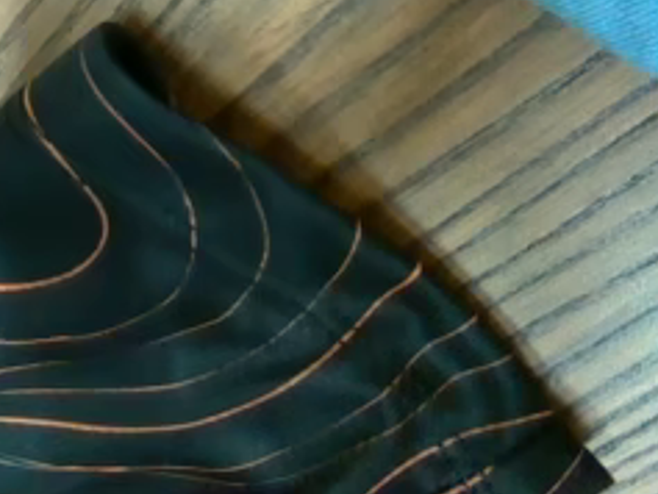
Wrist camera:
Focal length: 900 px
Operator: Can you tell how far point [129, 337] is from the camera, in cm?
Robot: about 14.7 cm
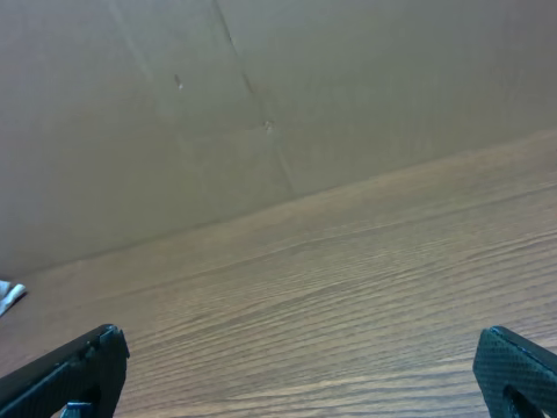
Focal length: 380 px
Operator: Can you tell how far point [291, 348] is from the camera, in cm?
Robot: about 34.8 cm
